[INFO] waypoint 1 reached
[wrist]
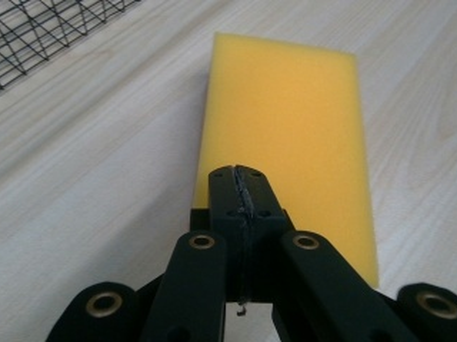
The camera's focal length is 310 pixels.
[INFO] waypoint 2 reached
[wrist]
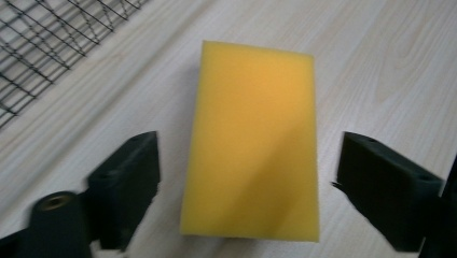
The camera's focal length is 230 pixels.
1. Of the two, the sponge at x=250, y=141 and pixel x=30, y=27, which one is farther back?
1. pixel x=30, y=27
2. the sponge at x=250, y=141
1
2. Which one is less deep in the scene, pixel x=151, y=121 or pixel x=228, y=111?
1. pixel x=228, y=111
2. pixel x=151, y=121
1
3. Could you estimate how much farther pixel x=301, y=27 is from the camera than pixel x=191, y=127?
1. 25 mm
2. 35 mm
2
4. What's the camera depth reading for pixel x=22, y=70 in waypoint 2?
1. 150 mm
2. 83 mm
1
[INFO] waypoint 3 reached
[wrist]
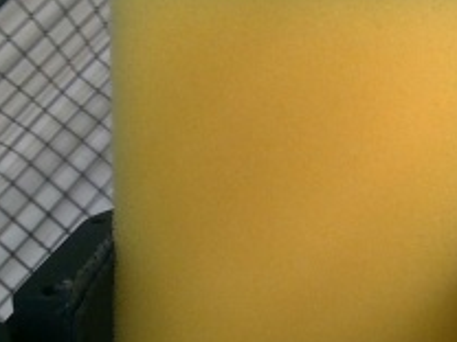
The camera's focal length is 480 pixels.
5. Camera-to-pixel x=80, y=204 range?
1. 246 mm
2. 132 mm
1
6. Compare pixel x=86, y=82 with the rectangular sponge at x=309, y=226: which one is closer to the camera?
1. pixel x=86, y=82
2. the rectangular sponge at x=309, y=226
2
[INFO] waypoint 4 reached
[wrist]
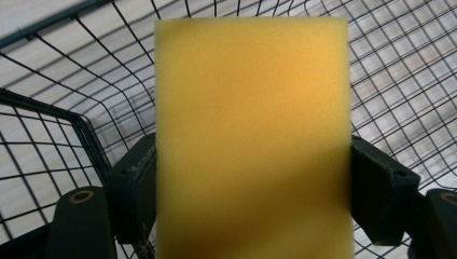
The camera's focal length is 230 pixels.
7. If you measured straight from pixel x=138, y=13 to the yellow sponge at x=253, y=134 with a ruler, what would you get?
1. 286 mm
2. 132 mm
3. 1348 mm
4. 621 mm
2
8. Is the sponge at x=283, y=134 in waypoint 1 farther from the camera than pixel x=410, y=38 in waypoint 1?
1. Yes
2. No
2
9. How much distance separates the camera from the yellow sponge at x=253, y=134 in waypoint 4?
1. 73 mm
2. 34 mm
1
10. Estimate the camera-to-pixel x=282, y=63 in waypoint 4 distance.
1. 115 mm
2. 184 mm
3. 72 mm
3
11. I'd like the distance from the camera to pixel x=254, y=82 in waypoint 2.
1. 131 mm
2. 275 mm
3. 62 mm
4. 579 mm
1
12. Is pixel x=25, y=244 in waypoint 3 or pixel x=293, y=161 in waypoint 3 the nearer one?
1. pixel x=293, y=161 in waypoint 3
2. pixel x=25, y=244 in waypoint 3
1
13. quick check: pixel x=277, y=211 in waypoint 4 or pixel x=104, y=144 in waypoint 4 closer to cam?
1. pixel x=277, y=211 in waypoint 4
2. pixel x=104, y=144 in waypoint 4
1
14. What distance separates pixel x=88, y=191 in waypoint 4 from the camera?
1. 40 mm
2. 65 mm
2
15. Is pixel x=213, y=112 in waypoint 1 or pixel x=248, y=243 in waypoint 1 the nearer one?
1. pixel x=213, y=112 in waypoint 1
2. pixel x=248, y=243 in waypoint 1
2
